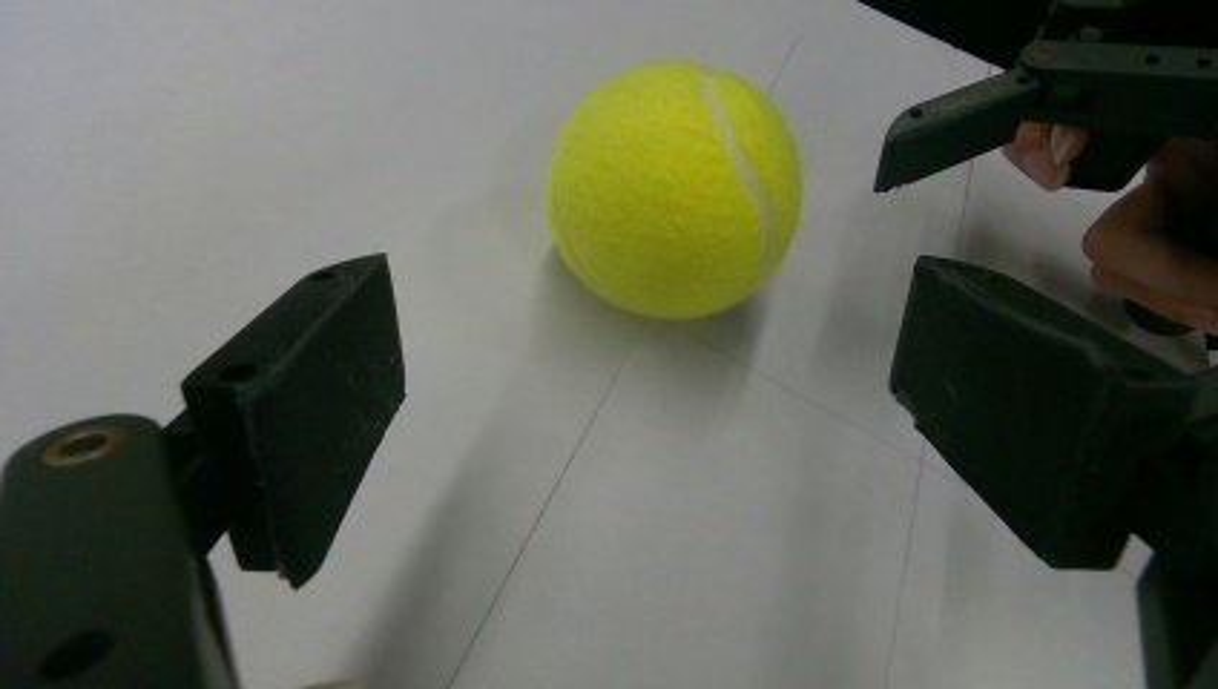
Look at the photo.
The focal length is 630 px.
distance from camera to the tennis ball near (x=673, y=167) (centimeters) = 14
the tennis ball near (x=673, y=167) grip opening (centimeters) = 6
